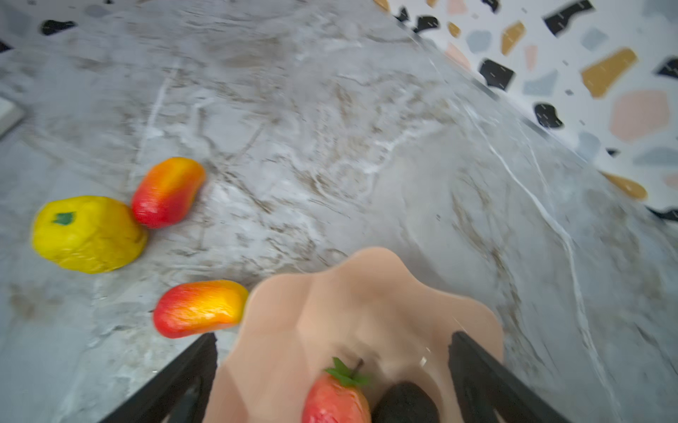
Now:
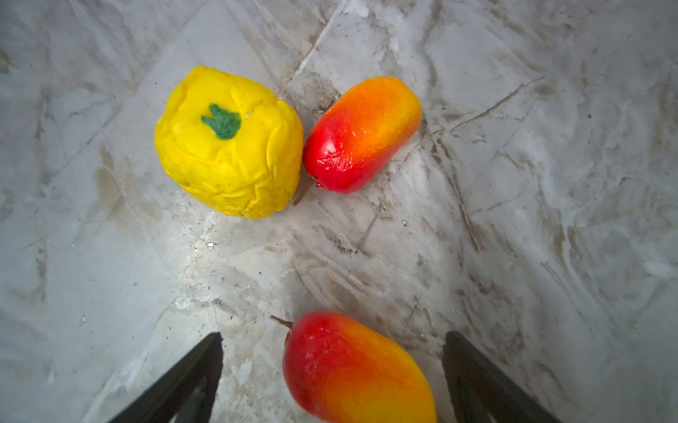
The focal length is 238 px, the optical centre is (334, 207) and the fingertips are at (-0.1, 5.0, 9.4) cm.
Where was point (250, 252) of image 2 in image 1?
[130, 288]
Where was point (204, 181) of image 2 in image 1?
[63, 248]
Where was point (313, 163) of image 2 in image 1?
[138, 216]
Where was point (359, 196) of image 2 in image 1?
[189, 223]
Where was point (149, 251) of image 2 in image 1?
[60, 324]
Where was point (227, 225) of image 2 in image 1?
[110, 281]
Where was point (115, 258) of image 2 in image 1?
[36, 341]
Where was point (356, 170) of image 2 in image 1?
[166, 208]
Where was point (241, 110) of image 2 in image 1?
[73, 209]
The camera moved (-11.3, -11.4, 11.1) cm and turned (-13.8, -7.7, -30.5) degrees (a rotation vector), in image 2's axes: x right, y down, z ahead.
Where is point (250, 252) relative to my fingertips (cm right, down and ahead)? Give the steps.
In image 1: (130, 288)
Lens distortion: small
With the camera's turn undone = (130, 288) rotated by (13.8, 7.7, 30.5) degrees = (182, 132)
Parallax in y = 132 - 252 = -120 px
Pixels from centre = 132 - 207 = -75 px
Depth = (focal length × move down - pixels from centre × move ahead) / parallax = (238 × (-11.4) - (-75) × 11.1) / (-120) = (-2713.2 - (-832.5)) / (-120) = -1880.7 / (-120) = 15.7 cm
Right of the camera ≈ -5.5 cm
Down from the camera ≈ 2.8 cm
From the fingertips = (right, down, depth) - fingertips = (-5.5, 2.8, 15.7) - (-0.1, 5.0, 9.4) = (-5.4, -2.2, 6.3) cm
Would the fingertips close on that exact spot? no
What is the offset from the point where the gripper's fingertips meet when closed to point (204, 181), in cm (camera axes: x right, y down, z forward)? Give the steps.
In image 1: (63, 248)
Lens distortion: small
With the camera's turn undone = (63, 248) rotated by (13.8, 7.7, 30.5) degrees = (143, 67)
Parallax in y = 67 - 181 = -114 px
Pixels from centre = 67 - 207 = -140 px
Depth = (focal length × move down - pixels from centre × move ahead) / parallax = (238 × (-11.4) - (-140) × 11.1) / (-114) = (-2713.2 - (-1554)) / (-114) = -1159.2 / (-114) = 10.2 cm
Right of the camera = (x - centre x) × depth / focal length = (204 - 334) × 10.2 / 238 = -5.6 cm
Down from the camera = (y - centre y) × depth / focal length = (181 - 207) × 10.2 / 238 = -1.1 cm
From the fingertips = (right, down, depth) - fingertips = (-5.6, -1.1, 10.2) - (-0.1, 5.0, 9.4) = (-5.5, -6.1, 0.8) cm
Would the fingertips close on that exact spot? no
